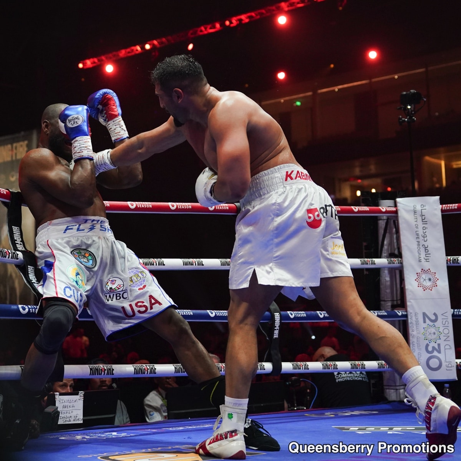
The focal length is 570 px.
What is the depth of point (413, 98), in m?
4.328
